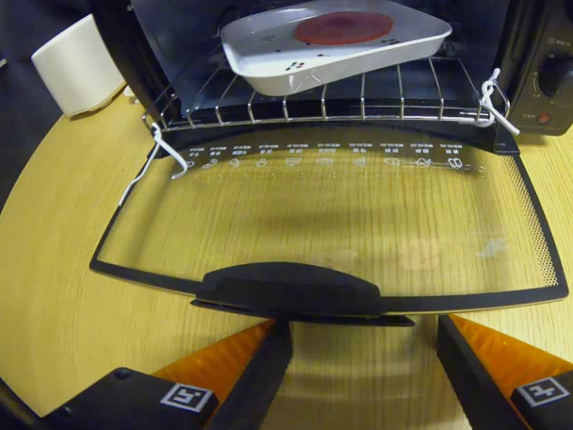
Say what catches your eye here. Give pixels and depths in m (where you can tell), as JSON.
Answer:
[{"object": "black handle", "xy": [292, 290]}, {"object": "black toaster oven", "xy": [358, 25], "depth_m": 0.188}, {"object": "wire rack", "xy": [319, 101]}, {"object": "cream-white cup", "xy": [77, 70]}]

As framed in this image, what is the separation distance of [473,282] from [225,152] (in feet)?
0.700

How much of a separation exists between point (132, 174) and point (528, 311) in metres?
0.336

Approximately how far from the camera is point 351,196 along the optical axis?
201 mm

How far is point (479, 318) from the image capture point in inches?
5.61

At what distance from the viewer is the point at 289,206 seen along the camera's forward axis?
208mm

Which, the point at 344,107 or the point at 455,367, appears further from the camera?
the point at 344,107

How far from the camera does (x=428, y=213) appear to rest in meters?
0.182

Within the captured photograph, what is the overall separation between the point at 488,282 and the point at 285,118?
0.175 metres

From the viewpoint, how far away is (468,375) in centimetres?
8.5

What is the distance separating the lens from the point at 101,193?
267 millimetres

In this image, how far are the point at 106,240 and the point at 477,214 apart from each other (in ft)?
0.940

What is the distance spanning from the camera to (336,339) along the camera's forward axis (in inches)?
6.18

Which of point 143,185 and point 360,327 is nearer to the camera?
point 360,327

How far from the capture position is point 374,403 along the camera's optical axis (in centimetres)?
13.2

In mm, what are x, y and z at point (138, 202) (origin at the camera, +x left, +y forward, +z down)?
(129, 244, -10)

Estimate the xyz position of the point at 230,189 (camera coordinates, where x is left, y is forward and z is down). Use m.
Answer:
(0.043, 0.228, -0.021)
